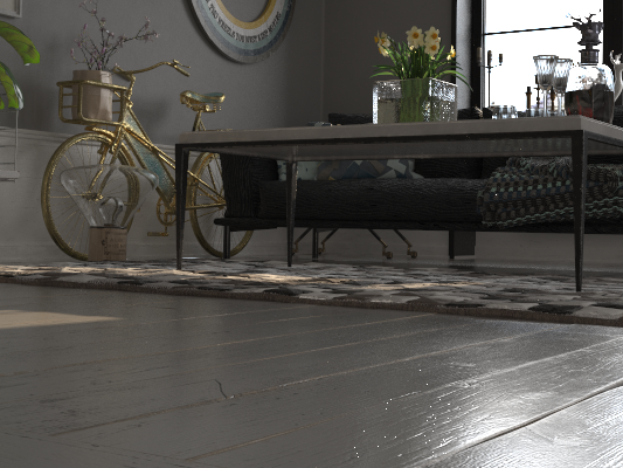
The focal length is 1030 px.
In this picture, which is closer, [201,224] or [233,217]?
[233,217]

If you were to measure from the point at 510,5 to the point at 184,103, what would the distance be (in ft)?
116

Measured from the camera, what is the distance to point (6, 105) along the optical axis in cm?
457

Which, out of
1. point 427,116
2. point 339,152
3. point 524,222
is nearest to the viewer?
point 427,116

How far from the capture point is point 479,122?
3.00 metres

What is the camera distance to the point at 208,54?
5771mm

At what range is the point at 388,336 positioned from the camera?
5.98ft

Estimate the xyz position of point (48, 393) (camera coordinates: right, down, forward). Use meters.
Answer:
(-0.30, 0.18, 1.17)

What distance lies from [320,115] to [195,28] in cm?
136

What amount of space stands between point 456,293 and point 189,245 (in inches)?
126

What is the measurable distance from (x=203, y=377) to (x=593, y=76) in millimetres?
2391

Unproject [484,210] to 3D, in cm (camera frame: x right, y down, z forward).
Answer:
(72, -10, 429)

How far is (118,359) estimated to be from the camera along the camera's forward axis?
1.45m

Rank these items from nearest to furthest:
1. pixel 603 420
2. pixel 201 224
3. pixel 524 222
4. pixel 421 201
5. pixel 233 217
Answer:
pixel 603 420 < pixel 524 222 < pixel 421 201 < pixel 233 217 < pixel 201 224

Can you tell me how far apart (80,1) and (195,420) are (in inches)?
167

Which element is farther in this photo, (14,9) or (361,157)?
(14,9)

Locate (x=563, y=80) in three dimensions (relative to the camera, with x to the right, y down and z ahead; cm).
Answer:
(80, -49, 328)

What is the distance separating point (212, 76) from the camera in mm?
5803

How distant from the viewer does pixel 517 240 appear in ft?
20.8

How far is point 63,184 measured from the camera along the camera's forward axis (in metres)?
4.45

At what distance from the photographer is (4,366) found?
1355mm

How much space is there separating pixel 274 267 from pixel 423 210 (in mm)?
735

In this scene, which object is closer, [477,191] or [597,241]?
[477,191]
